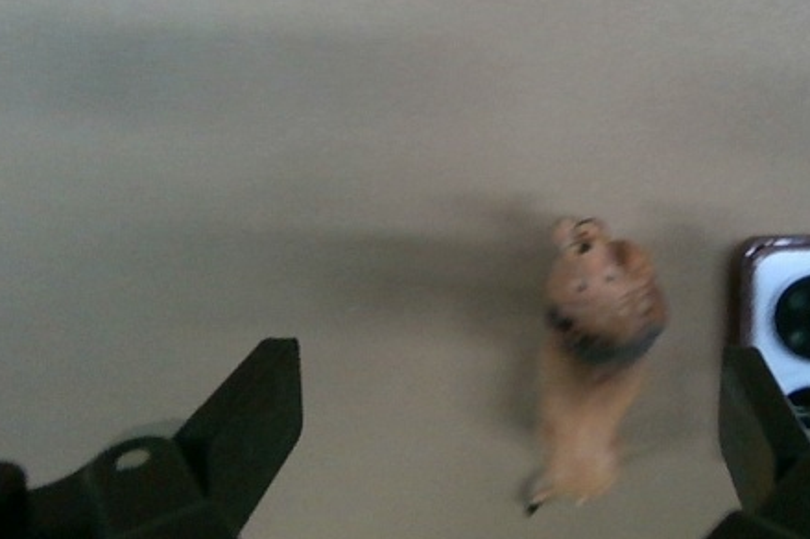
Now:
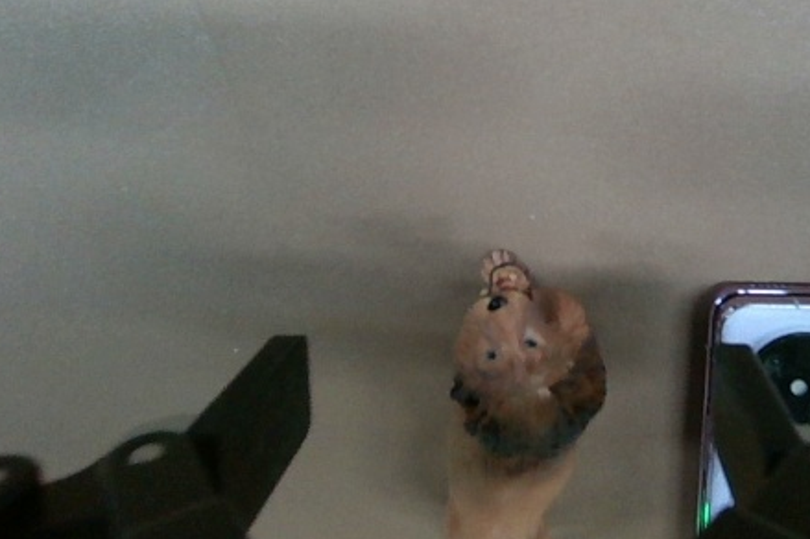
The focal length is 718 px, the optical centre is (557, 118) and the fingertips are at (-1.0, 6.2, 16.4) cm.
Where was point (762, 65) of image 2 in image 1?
[779, 56]
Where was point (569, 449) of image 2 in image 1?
[640, 362]
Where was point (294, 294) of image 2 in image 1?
[395, 261]
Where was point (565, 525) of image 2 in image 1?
[631, 442]
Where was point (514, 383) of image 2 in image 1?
[601, 307]
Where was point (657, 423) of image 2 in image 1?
[704, 353]
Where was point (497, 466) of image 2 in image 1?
[585, 377]
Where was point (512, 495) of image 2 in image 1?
[595, 402]
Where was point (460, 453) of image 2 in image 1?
[553, 371]
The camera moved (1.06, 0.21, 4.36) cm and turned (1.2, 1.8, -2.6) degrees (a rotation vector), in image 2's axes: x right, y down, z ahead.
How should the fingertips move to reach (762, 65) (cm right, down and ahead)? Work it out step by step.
In image 1: (779, 56)
Lens distortion: small
Corrected for the turn = (779, 56) rotated by (-1.2, -1.8, 2.6) degrees = (756, 81)
Shift in y = 81 - 65 = 16 px
Pixels from centre = 81 - 118 = -37 px
Depth = (focal length · move down - pixels from centre · move ahead) / shift = (718 · 0.21 - (-37) · 4.36) / 16 = (150.78 - (-161.32)) / 16 = 312.1 / 16 = 19.5 cm
Right of the camera = (x - centre x) · depth / focal length = (762 - 557) · 19.5 / 718 = 5.6 cm
Down from the camera = (y - centre y) · depth / focal length = (65 - 118) · 19.5 / 718 = -1.4 cm
Offset = (right, down, depth) - fingertips = (5.6, -1.4, 19.5) - (-1.0, 6.2, 16.4) = (6.6, -7.6, 3.1) cm
If I closed now, would that point be between the fingertips? no
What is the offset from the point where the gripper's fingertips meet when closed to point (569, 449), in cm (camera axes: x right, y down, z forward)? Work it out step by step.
In image 1: (640, 362)
Lens distortion: small
Corrected for the turn = (640, 362) rotated by (-1.2, -1.8, 2.6) degrees = (606, 381)
Shift in y = 381 - 449 = -68 px
Pixels from centre = 381 - 118 = 263 px
Depth = (focal length · move down - pixels from centre · move ahead) / shift = (718 · 0.21 - 263 · 4.36) / (-68) = (150.78 - 1146.68) / (-68) = -995.9 / (-68) = 14.6 cm
Right of the camera = (x - centre x) · depth / focal length = (569 - 557) · 14.6 / 718 = 0.2 cm
Down from the camera = (y - centre y) · depth / focal length = (449 - 118) · 14.6 / 718 = 6.7 cm
Offset = (right, down, depth) - fingertips = (0.2, 6.7, 14.6) - (-1.0, 6.2, 16.4) = (1.2, 0.5, -1.8) cm
If I closed now, would that point be between the fingertips? yes
